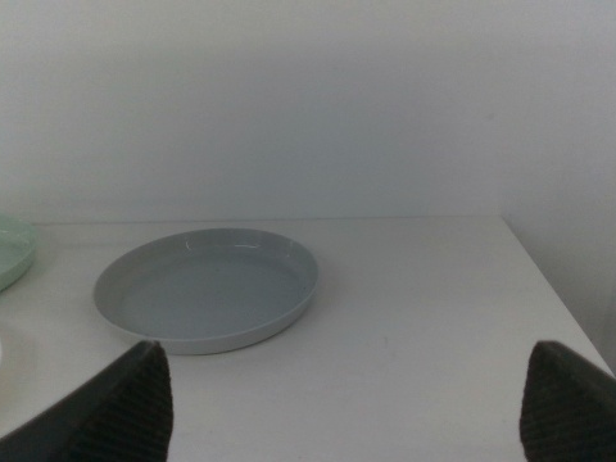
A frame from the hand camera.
(1) Could you figure out which of the grey bowl at pixel <208, 285> and point <557, 217> is farther away?
Solution: Point <557, 217> is deeper.
(2) what is distance of point <222, 19> to the camera
Solution: 56.2 cm from the camera.
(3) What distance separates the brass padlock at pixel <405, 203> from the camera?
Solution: I don't see any brass padlock in this image.
(4) Estimate depth: point <81, 427>.
Solution: About 8.2 cm.
